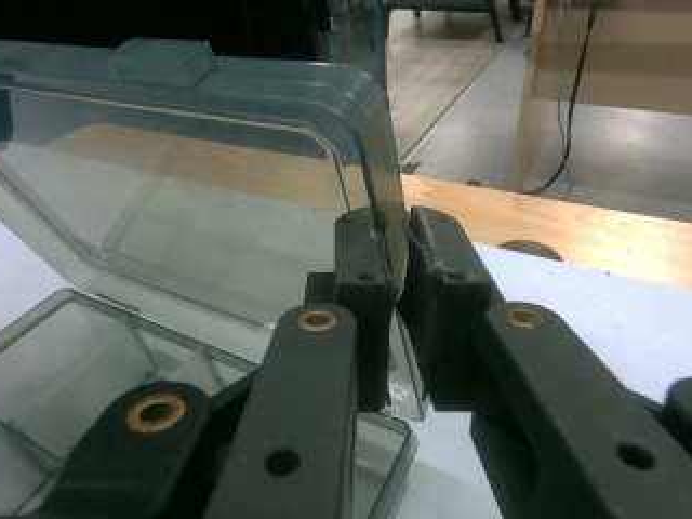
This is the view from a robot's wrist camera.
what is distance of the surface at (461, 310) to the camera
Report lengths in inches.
3.1
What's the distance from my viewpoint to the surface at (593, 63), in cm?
117.4
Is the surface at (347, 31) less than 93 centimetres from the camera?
Nope
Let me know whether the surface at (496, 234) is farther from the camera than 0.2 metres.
Yep
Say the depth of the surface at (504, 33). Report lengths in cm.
300.1
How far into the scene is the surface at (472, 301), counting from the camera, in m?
0.079
